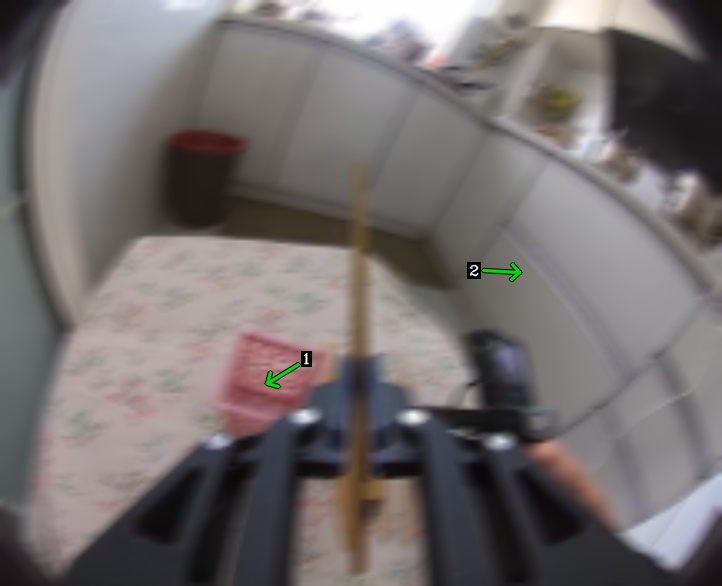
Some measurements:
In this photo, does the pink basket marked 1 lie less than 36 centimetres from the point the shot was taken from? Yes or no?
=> yes
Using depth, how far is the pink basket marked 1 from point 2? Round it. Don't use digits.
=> eighty-nine centimetres
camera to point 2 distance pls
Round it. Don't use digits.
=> eighty-six centimetres
